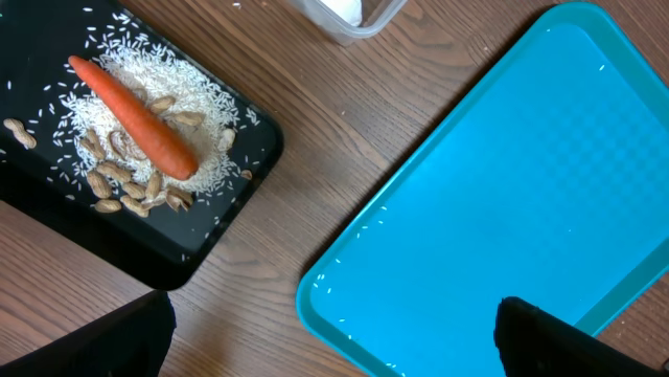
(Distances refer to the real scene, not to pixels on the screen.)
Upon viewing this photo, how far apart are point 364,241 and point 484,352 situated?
0.200 m

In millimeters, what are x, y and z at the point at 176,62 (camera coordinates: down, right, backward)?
(-110, -138, -291)

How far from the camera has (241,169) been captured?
31.8 cm

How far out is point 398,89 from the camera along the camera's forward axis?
1.046ft

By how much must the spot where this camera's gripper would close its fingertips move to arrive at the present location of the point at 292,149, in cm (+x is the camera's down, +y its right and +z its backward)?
(-7.2, -4.1, -22.7)

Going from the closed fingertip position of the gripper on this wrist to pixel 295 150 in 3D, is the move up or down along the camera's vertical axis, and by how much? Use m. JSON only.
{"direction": "up", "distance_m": 0.071}

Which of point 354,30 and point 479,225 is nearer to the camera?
point 354,30

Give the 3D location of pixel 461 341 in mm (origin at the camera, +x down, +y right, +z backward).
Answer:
(172, 141, -381)

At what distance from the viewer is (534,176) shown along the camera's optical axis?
34.6 cm

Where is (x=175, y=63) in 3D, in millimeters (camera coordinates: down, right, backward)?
(-109, -139, -291)

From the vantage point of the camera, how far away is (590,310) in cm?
38.6

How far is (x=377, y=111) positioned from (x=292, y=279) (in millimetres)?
189

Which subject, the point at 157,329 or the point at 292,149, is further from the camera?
the point at 292,149

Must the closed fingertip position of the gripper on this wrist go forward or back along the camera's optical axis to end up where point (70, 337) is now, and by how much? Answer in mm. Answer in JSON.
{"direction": "back", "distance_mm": 30}

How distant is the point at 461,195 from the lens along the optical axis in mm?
344

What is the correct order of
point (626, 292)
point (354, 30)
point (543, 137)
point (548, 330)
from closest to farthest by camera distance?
point (548, 330) → point (354, 30) → point (543, 137) → point (626, 292)

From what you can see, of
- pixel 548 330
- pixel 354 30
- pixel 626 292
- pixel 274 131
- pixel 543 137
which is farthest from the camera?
pixel 626 292

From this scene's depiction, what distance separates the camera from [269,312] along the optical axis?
0.357 m

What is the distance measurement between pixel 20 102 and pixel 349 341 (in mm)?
382

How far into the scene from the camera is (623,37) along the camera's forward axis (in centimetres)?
30.6

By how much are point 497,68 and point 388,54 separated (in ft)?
0.338

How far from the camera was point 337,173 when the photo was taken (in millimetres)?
331

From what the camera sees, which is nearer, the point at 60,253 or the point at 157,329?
the point at 157,329

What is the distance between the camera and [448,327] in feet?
1.232

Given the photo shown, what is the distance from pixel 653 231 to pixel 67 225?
1.948 feet

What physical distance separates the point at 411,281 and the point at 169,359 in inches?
10.65

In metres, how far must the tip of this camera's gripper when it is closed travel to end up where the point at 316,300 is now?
0.272
